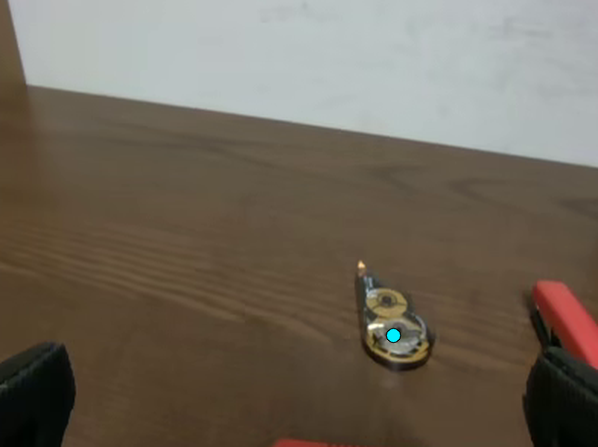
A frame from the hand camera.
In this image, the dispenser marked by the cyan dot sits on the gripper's right.
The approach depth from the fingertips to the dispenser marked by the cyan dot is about 177 millimetres.
